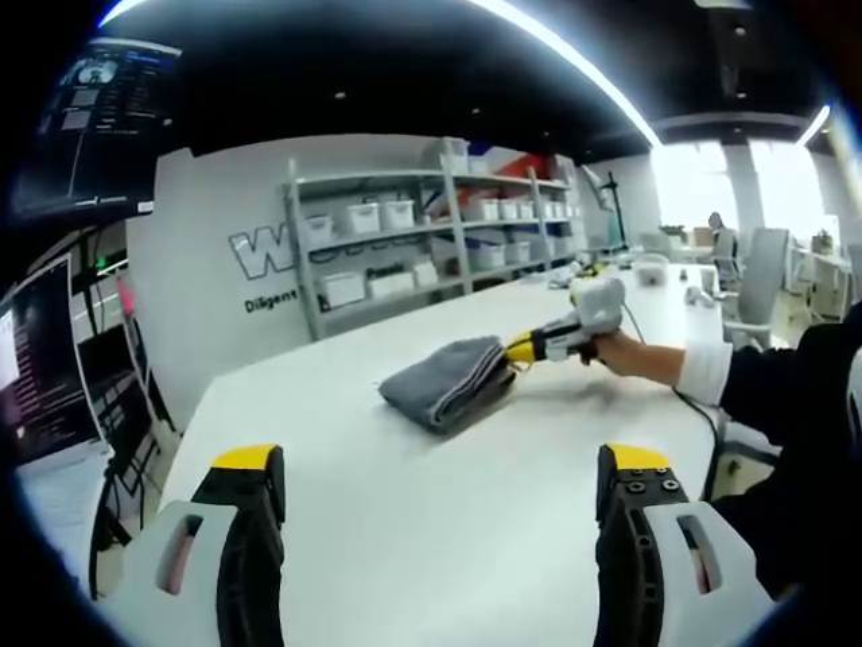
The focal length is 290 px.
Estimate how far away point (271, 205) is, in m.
2.250
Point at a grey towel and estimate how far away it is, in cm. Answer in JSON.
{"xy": [435, 391], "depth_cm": 40.0}
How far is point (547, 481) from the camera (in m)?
0.252
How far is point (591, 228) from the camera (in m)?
4.876
